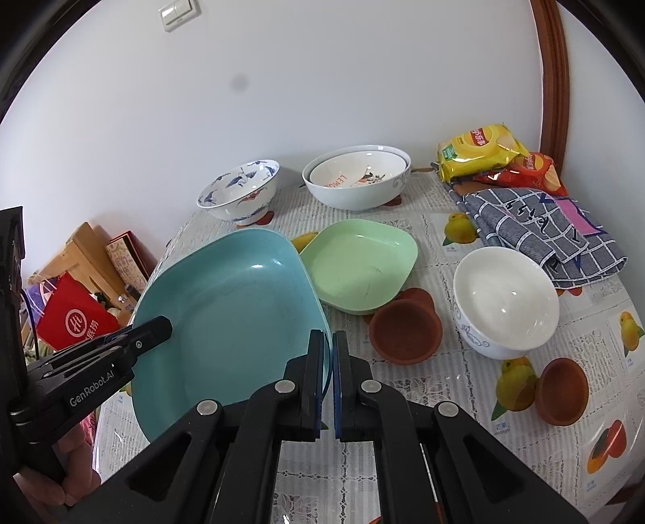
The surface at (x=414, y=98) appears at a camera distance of 401 mm.
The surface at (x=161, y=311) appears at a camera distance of 161 mm.
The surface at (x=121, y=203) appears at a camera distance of 568 mm.
